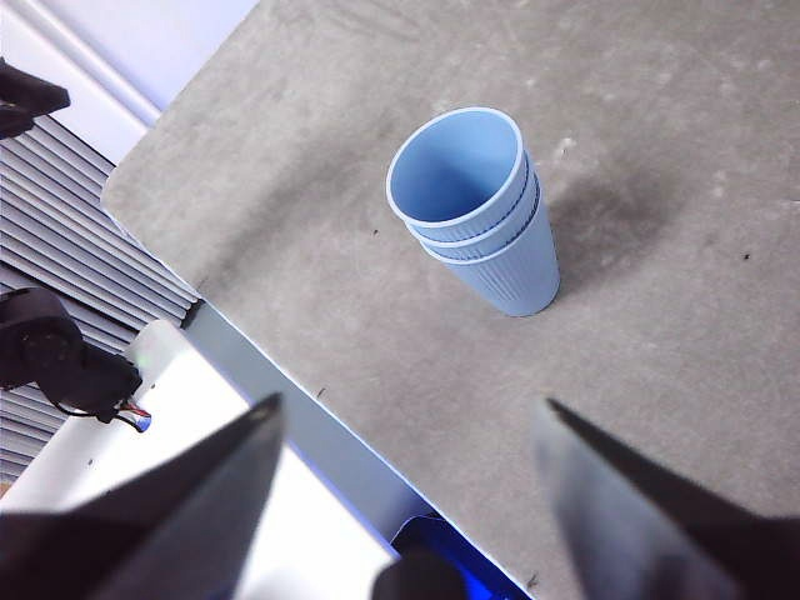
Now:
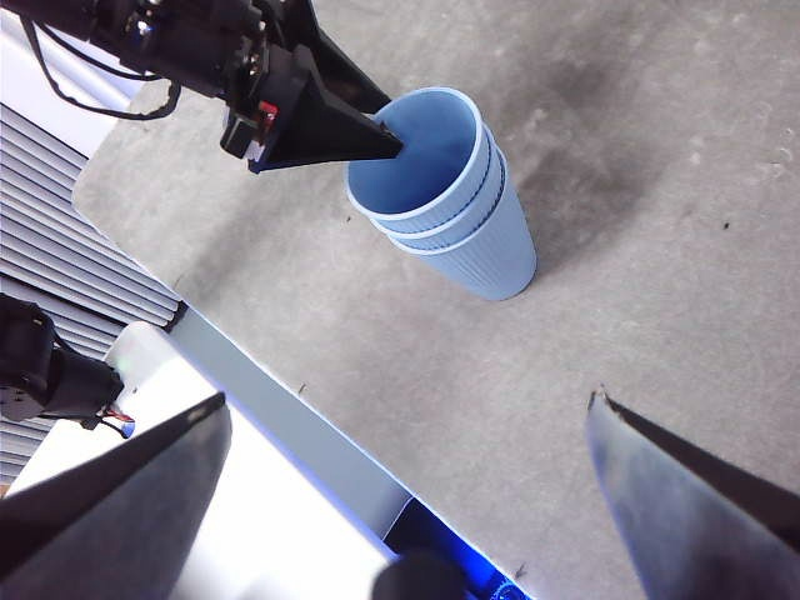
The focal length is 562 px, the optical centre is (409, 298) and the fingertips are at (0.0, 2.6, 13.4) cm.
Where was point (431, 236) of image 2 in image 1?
[466, 246]
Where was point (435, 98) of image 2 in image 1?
[478, 117]
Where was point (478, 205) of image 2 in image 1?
[513, 220]
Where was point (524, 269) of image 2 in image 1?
[547, 287]
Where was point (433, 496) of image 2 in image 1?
[448, 504]
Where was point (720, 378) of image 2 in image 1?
[737, 401]
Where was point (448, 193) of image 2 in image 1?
[487, 205]
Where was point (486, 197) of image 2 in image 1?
[521, 213]
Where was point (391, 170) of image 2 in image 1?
[432, 181]
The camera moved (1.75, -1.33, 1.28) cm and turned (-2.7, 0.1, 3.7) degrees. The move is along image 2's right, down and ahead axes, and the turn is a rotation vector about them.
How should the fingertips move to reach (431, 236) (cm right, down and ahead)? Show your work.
In image 1: (466, 246)
Lens distortion: small
Without the rotation = (466, 246) rotated by (2.7, -0.1, -3.7) degrees = (461, 216)
Disparity in x = 461 - 431 = 30 px
Pixels from centre = 461 - 409 = 52 px
Depth = (focal length × move right - pixels from centre × move ahead) / disparity = (562 × 1.75 - 52 × 1.28) / 30 = (983.5 - 66.56) / 30 = 916.94 / 30 = 30.6 cm
Right of the camera = (x - centre x) × depth / focal length = (431 - 409) × 30.6 / 562 = 1.2 cm
Down from the camera = (y - centre y) × depth / focal length = (236 - 298) × 30.6 / 562 = -3.4 cm
Offset = (right, down, depth) - fingertips = (1.2, -3.4, 30.6) - (0.0, 2.6, 13.4) = (1.2, -6.0, 17.2) cm
Would closing now pinch that exact spot? no
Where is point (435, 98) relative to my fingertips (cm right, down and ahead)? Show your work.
In image 1: (478, 117)
Lens distortion: small
Without the rotation = (478, 117) rotated by (2.7, -0.1, -3.7) degrees = (465, 83)
Disparity in x = 465 - 435 = 30 px
Pixels from centre = 465 - 409 = 56 px
Depth = (focal length × move right - pixels from centre × move ahead) / disparity = (562 × 1.75 - 56 × 1.28) / 30 = (983.5 - 71.68) / 30 = 911.82 / 30 = 30.4 cm
Right of the camera = (x - centre x) × depth / focal length = (435 - 409) × 30.4 / 562 = 1.4 cm
Down from the camera = (y - centre y) × depth / focal length = (98 - 298) × 30.4 / 562 = -10.8 cm
Offset = (right, down, depth) - fingertips = (1.4, -10.8, 30.4) - (0.0, 2.6, 13.4) = (1.4, -13.4, 17.0) cm
Would closing now pinch that exact spot? no
